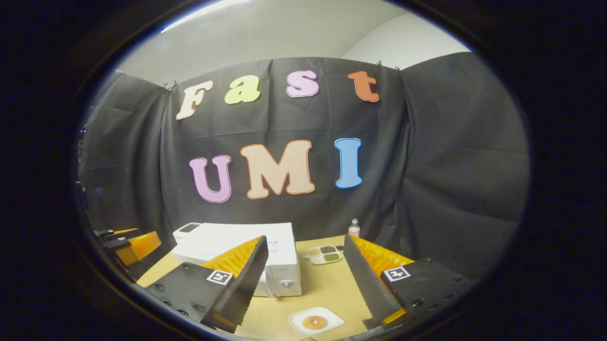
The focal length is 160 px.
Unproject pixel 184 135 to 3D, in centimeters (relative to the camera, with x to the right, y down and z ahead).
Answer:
(-73.0, -27.7, 68.9)

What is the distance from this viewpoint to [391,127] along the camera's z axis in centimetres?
76.9

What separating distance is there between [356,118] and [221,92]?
81.4cm

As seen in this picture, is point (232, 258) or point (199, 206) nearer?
point (232, 258)

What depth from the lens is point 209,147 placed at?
71.7 centimetres

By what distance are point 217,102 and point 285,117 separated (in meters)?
0.436

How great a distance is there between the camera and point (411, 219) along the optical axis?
75.7 centimetres

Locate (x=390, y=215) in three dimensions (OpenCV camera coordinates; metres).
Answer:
(0.583, 0.313, 0.877)

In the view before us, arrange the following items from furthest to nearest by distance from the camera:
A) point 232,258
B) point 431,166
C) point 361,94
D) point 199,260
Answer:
point 361,94 > point 431,166 > point 199,260 > point 232,258

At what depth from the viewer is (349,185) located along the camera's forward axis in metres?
0.804

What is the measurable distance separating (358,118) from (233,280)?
89.2cm

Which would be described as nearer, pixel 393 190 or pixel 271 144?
pixel 271 144

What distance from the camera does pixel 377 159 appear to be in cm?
79.8

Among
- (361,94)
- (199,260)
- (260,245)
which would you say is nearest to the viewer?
(260,245)

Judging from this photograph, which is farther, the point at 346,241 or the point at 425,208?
the point at 425,208

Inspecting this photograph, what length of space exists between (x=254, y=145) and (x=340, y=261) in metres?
0.776

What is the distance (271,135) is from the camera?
731mm

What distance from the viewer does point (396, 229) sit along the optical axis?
0.856 metres

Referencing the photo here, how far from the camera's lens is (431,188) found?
24.56 inches

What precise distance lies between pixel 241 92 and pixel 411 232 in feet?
4.743

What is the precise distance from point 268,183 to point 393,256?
71.8 cm

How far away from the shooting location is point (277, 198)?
30.56 inches

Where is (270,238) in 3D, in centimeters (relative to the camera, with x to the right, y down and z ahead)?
(-11.6, 25.3, 48.3)
